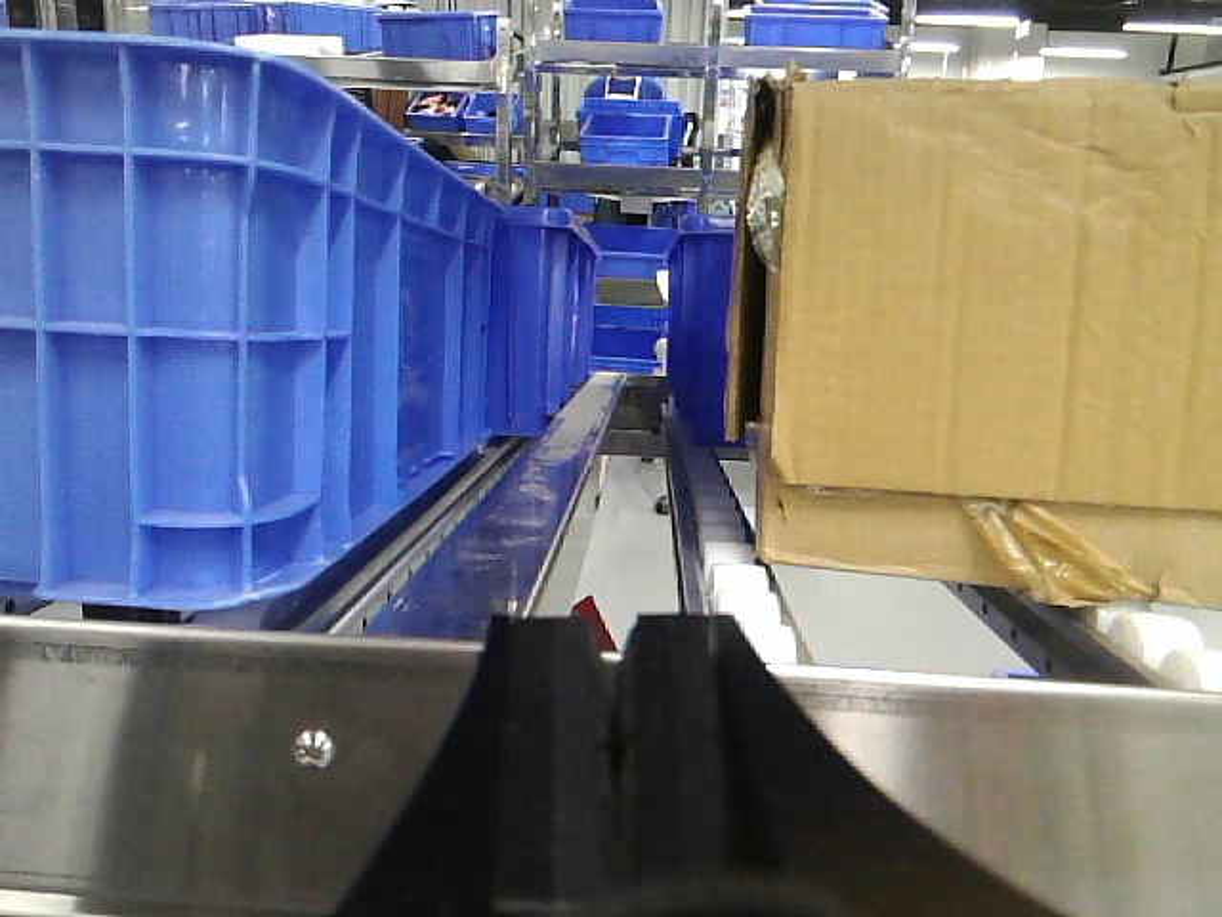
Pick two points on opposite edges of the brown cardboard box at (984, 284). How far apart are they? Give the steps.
True size ~ 19.4 cm
Opposite edges: (984, 81), (984, 583)
Apparent size = 583 - 81 = 502 px
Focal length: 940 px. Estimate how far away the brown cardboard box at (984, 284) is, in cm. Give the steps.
Distance from the camera = focal length * true size / apparent size = 940 * 19.4 / 502 = 36.3 cm
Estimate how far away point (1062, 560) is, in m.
0.37
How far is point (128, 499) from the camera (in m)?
0.28
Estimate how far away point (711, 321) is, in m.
0.70
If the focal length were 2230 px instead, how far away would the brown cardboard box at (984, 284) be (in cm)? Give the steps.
Distance from the camera = focal length * true size / apparent size = 2230 * 19.4 / 502 = 86.2 cm
